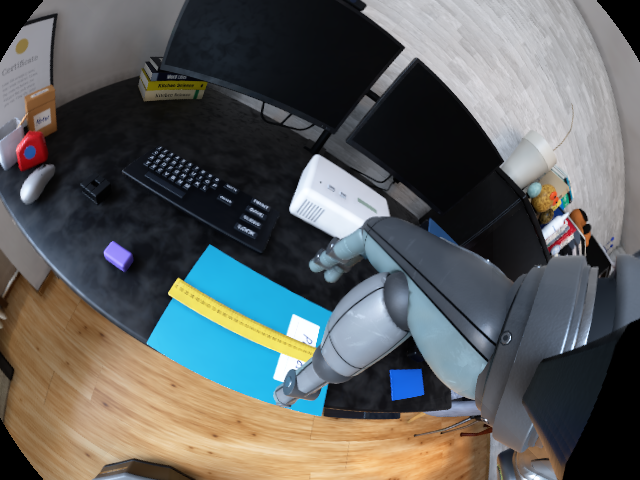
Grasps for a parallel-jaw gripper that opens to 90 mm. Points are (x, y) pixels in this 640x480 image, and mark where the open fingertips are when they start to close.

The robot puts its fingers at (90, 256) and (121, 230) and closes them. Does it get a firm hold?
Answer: No

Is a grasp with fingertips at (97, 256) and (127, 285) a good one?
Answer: No

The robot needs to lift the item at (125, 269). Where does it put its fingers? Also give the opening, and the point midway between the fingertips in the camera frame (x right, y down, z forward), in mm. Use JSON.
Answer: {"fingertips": [[111, 271], [128, 247]], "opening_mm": 53, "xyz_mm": [-322, 30, 251]}

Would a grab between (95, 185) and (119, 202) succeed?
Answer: No

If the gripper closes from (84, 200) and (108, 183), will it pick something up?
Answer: Yes

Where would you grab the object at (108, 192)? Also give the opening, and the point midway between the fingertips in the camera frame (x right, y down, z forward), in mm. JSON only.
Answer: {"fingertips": [[80, 199], [113, 185]], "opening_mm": 81, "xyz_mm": [-434, -93, 264]}

